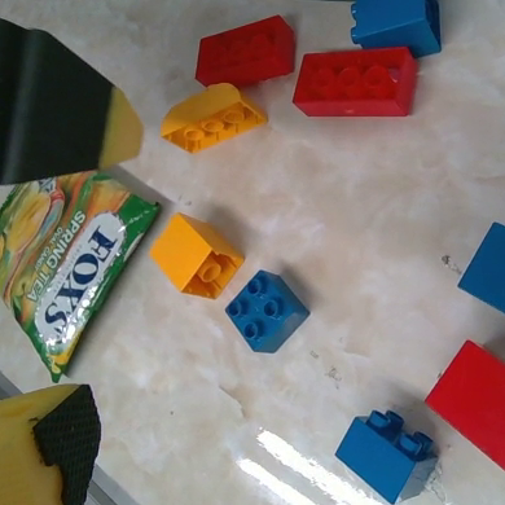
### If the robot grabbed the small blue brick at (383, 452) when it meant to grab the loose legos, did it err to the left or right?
right

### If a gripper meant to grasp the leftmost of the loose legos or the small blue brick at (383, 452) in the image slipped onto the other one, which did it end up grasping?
the small blue brick

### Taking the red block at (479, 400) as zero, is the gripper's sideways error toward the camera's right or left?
left

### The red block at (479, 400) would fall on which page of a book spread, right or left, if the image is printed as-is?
right

